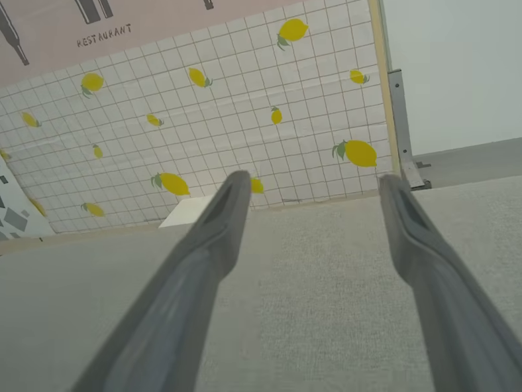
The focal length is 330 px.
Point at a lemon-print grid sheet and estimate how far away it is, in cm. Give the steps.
Position in the image: (133, 129)
Opposite edges: (167, 39), (206, 194)
Size in pixels = √((206 - 167)² + (194 - 39)²) = 160 px
Real size ≈ 44.8 cm
Depth = focal length · real size / size in pixels = 330 · 44.8 / 160 = 92.4 cm
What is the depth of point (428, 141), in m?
1.006
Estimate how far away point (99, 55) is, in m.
0.847
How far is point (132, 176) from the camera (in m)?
1.002
